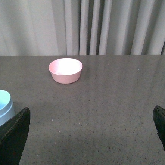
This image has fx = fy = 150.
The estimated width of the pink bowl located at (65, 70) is 4.5 inches.
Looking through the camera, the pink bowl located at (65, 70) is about 22.7 inches away.
